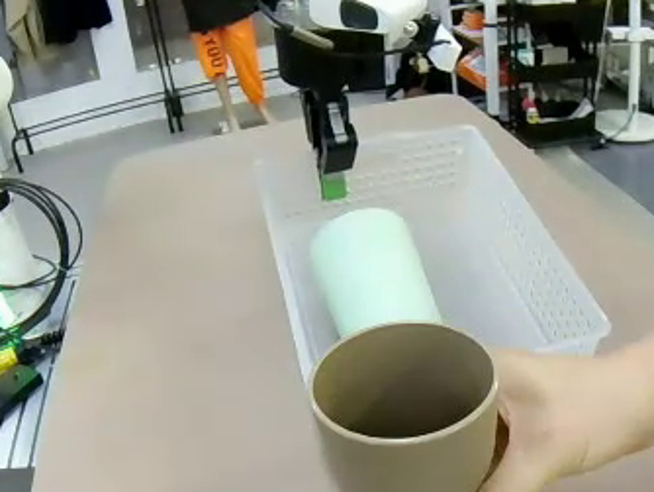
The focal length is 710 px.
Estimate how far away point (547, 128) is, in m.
3.004
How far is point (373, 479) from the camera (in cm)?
30.3
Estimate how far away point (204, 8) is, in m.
3.215
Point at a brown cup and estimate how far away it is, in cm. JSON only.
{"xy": [406, 394], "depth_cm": 35.9}
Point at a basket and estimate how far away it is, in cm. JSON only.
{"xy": [506, 287], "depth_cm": 64.2}
